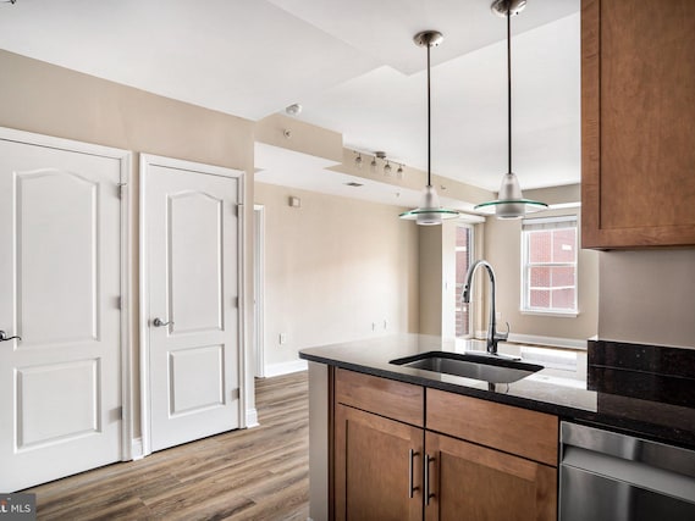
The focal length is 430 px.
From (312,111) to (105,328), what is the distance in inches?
92.8

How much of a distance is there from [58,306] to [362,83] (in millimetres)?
2529

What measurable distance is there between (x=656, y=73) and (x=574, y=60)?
168cm

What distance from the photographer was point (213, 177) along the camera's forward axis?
10.9 ft

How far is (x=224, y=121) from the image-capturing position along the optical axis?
3.38m

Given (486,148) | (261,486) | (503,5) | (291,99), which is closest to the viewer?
(503,5)

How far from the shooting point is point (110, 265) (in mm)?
2823

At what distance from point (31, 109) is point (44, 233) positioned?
2.42 feet

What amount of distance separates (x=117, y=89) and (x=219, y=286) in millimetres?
1517

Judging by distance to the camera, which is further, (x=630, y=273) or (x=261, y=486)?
(x=261, y=486)

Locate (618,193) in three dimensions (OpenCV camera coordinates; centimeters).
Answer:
(91, -23, 146)

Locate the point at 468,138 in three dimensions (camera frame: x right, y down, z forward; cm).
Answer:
(124, -126, 447)

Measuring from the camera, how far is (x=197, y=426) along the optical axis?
10.5ft

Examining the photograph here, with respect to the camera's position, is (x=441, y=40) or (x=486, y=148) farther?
(x=486, y=148)

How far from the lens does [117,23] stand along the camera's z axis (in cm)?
217

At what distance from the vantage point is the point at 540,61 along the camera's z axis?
2867mm

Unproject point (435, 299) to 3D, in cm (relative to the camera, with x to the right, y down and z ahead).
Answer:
(146, 65, 720)

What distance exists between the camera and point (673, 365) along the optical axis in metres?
1.59

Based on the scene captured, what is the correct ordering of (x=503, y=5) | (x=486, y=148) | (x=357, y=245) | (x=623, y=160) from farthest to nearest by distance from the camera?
(x=357, y=245) → (x=486, y=148) → (x=503, y=5) → (x=623, y=160)

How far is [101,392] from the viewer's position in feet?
9.07

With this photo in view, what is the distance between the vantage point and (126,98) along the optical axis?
288cm

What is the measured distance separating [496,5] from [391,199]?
4504 millimetres

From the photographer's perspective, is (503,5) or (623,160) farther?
(503,5)
